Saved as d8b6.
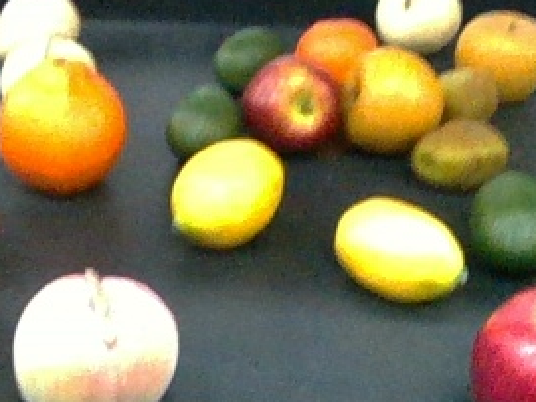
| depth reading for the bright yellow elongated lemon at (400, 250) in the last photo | 480mm |
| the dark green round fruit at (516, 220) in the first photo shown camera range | 504mm |
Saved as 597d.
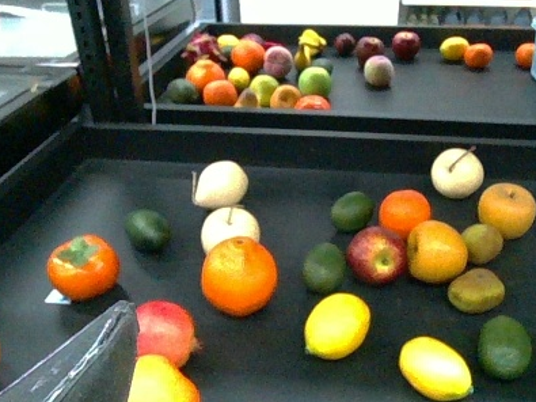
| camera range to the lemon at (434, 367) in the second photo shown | 580mm |
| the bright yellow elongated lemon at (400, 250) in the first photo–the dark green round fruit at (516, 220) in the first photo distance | 87mm |
